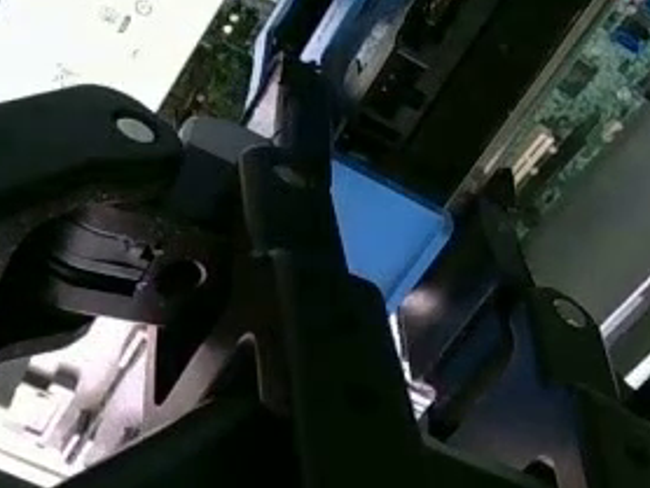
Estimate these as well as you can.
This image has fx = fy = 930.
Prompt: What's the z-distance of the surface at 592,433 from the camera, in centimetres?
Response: 9.7 cm

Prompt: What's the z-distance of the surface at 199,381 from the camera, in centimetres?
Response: 10.1 cm

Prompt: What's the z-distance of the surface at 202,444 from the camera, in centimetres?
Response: 7.9 cm

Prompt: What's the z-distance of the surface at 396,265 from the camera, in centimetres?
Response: 14.3 cm

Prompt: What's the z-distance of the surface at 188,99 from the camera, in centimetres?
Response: 53.4 cm

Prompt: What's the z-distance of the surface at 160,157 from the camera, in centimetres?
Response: 10.7 cm

